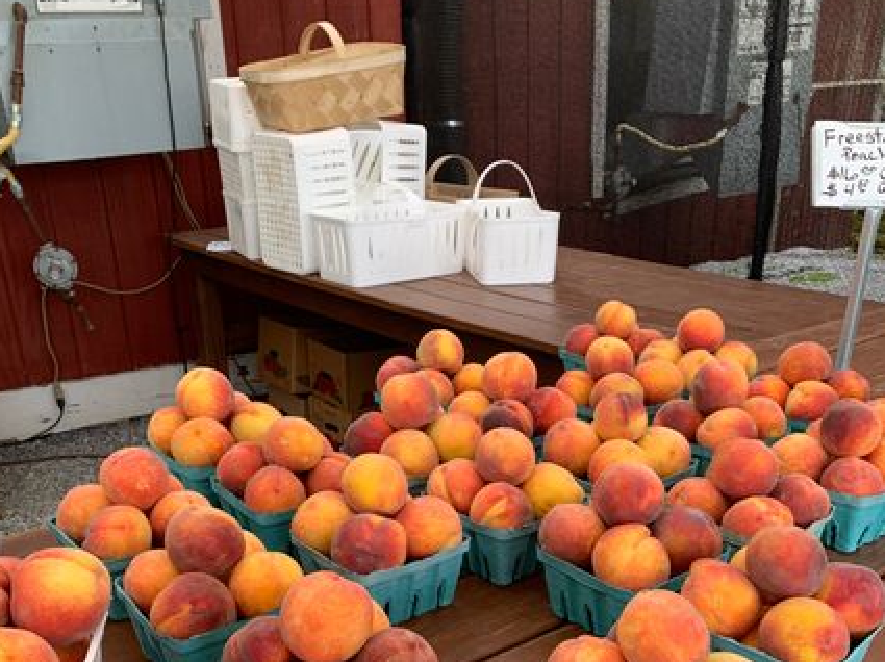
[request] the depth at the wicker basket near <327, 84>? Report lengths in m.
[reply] 2.16 m.
